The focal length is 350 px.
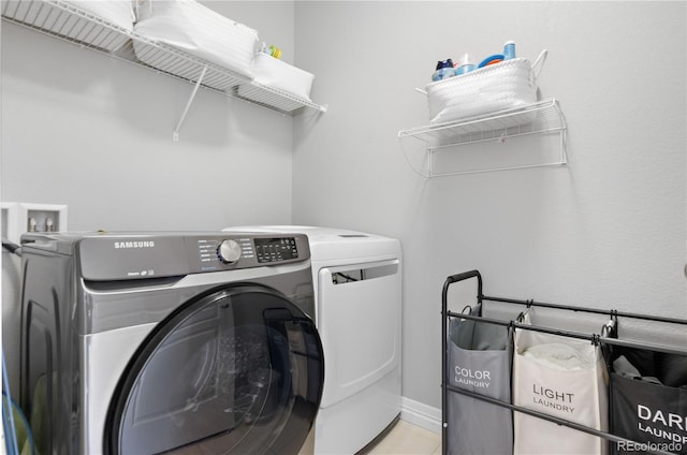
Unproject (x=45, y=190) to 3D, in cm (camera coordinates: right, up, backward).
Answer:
(-110, 14, -131)

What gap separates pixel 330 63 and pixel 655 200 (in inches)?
66.6

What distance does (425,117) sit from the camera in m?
1.71

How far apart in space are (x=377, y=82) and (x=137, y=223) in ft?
4.49

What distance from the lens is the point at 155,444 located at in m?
0.81

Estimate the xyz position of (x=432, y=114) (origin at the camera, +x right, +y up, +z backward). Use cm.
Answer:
(36, 46, -143)

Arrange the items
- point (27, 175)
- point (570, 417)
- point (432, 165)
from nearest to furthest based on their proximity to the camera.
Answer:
point (570, 417), point (27, 175), point (432, 165)

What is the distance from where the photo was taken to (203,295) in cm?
88

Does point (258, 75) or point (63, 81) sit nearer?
point (63, 81)

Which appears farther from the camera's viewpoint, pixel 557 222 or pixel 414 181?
pixel 414 181

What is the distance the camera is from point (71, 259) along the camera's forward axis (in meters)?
0.74

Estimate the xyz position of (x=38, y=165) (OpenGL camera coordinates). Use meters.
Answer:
(-1.12, 0.23, -1.29)

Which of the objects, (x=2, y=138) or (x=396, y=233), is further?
(x=396, y=233)

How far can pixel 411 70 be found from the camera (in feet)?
5.81

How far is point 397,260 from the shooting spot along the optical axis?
5.63 ft

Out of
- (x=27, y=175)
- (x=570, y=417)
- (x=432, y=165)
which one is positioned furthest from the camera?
(x=432, y=165)

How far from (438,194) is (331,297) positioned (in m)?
0.76

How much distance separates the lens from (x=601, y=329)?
1.24m

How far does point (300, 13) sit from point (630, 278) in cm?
225

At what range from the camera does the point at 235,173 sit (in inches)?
76.3

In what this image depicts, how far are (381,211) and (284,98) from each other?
817mm

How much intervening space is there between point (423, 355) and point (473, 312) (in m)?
0.40

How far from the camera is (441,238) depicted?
1663mm
